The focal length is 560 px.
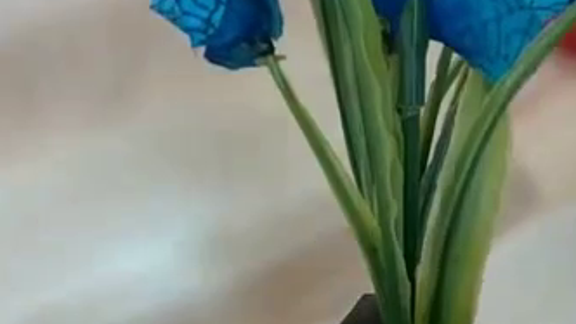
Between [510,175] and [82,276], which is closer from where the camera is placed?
[82,276]

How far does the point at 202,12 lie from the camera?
9.9 centimetres

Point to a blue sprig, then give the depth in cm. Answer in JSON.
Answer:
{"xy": [434, 12], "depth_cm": 8.3}

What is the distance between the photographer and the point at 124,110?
0.197m

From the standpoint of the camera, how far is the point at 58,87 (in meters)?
0.197

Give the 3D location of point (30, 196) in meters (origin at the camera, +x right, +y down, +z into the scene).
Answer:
(-0.080, 0.011, 0.184)

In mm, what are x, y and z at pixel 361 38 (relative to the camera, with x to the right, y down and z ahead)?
(11, -18, 86)

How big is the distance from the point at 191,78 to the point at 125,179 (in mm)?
42

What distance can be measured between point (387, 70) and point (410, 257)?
29mm

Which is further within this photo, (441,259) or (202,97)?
(202,97)

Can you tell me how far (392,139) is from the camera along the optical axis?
0.086 meters

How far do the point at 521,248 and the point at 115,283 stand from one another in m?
0.144

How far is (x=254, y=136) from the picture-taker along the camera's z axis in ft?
0.659

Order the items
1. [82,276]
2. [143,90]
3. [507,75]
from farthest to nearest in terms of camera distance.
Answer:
[143,90]
[82,276]
[507,75]

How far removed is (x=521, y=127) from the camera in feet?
0.718

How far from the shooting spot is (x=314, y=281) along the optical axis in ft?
0.615

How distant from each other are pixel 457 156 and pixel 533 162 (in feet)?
0.490

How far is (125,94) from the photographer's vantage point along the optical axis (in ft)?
0.654
